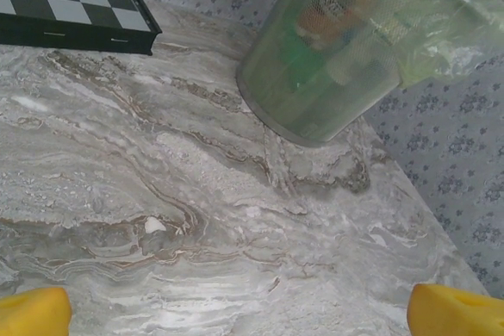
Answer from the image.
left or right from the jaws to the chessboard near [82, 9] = left
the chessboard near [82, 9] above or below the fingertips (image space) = above
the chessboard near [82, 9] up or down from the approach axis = up
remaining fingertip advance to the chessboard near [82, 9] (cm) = 38.2
